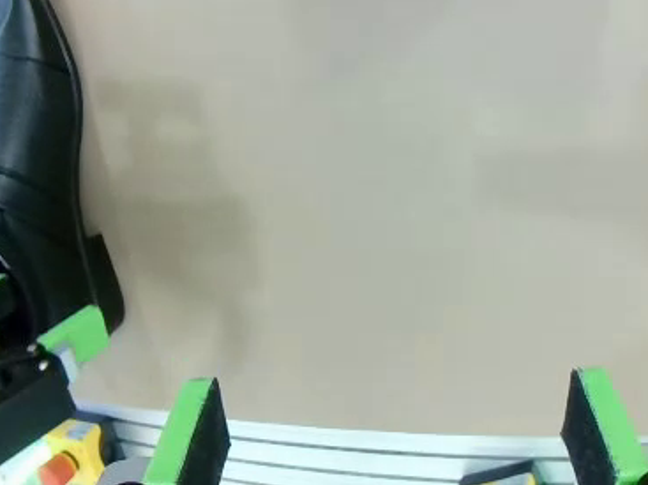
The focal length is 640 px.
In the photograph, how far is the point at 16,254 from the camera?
34.9 centimetres

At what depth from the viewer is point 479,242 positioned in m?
0.333

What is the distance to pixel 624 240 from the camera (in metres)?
0.303

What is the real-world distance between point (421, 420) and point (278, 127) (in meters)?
0.198

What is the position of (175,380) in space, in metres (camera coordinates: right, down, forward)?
(-0.108, 0.100, 0.451)

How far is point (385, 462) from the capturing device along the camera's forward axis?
0.583 m

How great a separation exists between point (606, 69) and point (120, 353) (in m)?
0.381

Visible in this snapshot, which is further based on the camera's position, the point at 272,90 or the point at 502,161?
the point at 272,90

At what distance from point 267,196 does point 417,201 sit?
0.089 meters

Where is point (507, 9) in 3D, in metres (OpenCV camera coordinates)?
(0.087, -0.112, 0.286)

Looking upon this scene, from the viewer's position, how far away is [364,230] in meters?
0.355

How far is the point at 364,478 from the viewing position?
60.0 centimetres

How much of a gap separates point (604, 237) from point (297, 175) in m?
0.170

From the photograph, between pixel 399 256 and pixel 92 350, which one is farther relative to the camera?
pixel 399 256

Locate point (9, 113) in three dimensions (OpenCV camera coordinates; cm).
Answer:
(-19.3, -7.5, 35.5)

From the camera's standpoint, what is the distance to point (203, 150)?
1.233ft

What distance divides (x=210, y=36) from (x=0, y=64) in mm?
139

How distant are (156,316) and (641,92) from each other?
13.27 inches

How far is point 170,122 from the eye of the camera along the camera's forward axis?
1.239ft

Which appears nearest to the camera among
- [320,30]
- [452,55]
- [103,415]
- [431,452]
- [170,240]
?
[452,55]

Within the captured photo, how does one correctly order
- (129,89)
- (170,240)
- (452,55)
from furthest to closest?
(170,240) → (129,89) → (452,55)

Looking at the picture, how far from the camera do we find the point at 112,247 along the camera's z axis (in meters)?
0.431
